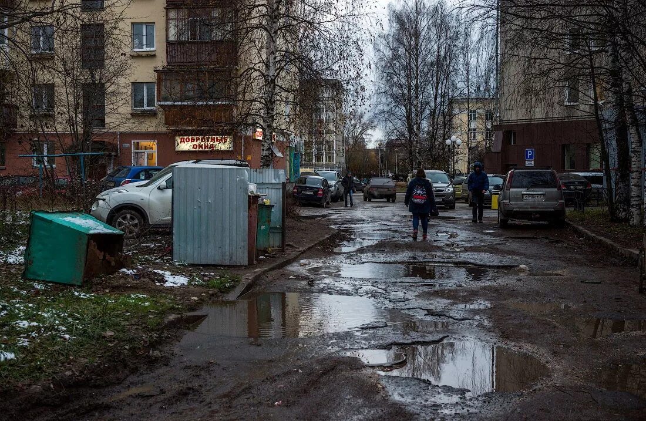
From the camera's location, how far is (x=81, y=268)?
7.60 m

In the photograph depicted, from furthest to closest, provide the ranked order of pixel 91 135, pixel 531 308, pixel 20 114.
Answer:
pixel 91 135 → pixel 20 114 → pixel 531 308

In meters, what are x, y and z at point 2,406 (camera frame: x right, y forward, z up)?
(-2.14, 4.13, -1.31)

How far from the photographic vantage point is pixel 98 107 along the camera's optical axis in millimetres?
22828

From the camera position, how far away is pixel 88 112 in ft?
64.0

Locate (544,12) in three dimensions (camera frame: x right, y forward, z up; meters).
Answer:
(5.35, 14.97, 4.81)

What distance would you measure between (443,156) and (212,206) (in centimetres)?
4707

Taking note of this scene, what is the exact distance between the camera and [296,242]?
14453 mm

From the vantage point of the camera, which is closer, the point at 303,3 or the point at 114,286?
the point at 114,286

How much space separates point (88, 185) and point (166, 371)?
929cm

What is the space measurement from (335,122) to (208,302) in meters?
14.4

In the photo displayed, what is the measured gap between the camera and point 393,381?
479 centimetres

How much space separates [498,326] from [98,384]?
403cm

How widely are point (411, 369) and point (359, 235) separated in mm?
12191

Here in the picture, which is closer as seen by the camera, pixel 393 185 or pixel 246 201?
pixel 246 201

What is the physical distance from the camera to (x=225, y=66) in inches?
763

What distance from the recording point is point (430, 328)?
655 cm

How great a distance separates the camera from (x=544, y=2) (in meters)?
13.9

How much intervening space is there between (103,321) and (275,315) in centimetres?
203

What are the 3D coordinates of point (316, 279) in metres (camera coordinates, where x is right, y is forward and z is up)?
(-0.11, 9.79, -1.10)

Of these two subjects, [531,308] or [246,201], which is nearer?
[531,308]

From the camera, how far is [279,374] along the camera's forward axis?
4.95m

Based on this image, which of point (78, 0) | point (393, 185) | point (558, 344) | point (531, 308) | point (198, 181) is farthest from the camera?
point (393, 185)
